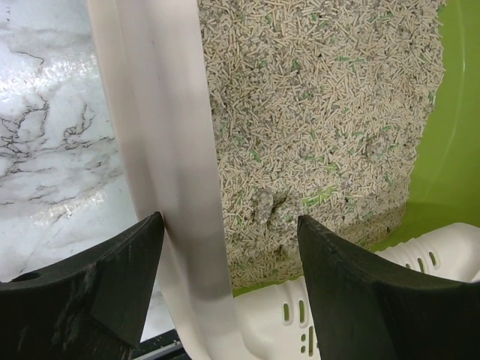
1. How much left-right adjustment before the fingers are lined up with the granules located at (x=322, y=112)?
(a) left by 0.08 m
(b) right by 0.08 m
(b) right by 0.08 m
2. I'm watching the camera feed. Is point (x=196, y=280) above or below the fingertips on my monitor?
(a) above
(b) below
(b) below
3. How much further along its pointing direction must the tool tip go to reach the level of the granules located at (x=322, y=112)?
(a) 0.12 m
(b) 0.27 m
(a) 0.12 m
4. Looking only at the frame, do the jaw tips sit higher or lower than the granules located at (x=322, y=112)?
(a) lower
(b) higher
(a) lower
